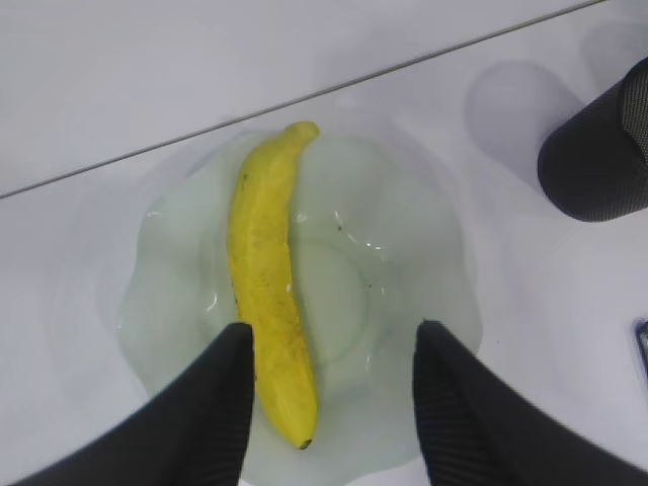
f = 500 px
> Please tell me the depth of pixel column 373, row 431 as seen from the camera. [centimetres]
about 31.5 cm
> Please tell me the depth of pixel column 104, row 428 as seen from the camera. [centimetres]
about 33.3 cm
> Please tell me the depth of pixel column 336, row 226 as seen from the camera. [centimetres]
about 35.8 cm
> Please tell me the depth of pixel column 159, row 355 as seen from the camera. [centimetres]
about 30.2 cm
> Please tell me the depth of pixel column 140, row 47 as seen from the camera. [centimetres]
about 37.8 cm
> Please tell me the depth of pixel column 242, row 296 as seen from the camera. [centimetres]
about 31.6 cm
